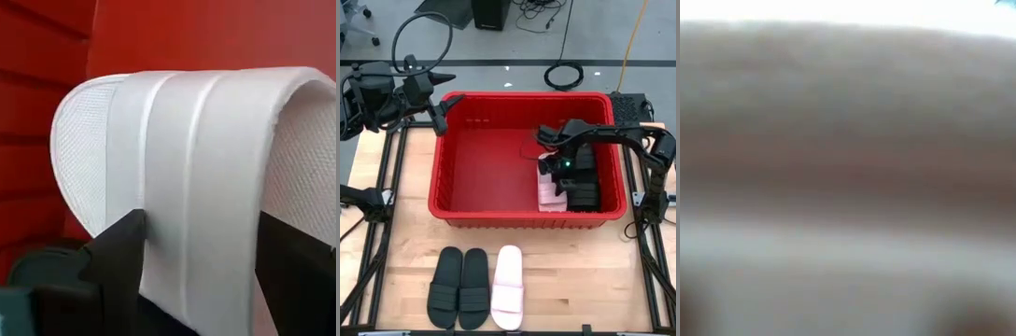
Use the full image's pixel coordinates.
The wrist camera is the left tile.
the move, not forward, that aims the claw at the strap at pixel 174,232? (Unit: meters) Number only. Use signs: + is right and down. [-0.007, 0.003]
